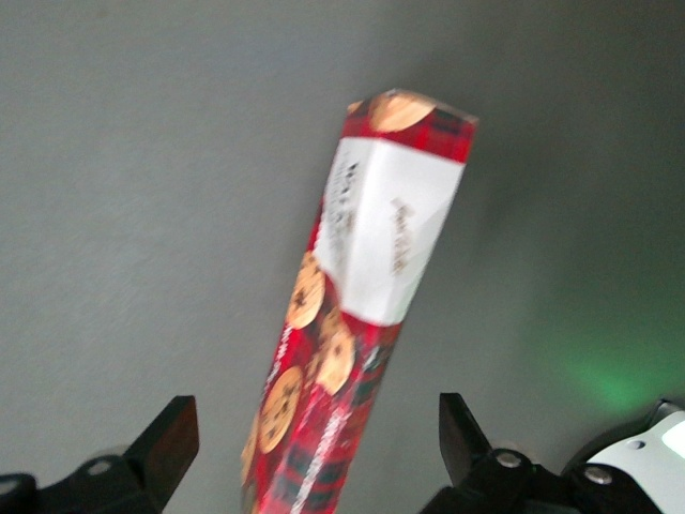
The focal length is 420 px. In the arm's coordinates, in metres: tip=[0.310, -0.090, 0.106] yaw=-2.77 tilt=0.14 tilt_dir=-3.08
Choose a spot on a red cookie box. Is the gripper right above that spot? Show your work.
Red cookie box: at (359, 311)
Going straight down, the gripper lands at: (307, 338)
Gap right in the picture ≈ 0.020 m
Gap up in the picture ≈ 0.029 m
Picture right, in the arm's axes = (cos(yaw), sin(yaw)) = (cos(-2.77), sin(-2.77)) = (-0.932, -0.363)
Picture up, in the arm's axes = (-sin(yaw), cos(yaw)) = (0.363, -0.932)
Move = gap right × picture right + gap up × picture up = 0.020 × (-0.932, -0.363) + 0.029 × (0.363, -0.932) = (-0.008, -0.034) m
Goal = tip + move = (0.310, -0.090) + (-0.008, -0.034) = (0.302, -0.124) m
Length of the move = √((-0.008)² + (-0.034)²) = 0.035 m
Lined up (within 0.02 m)? 0.035 ≥ 0.02, so no
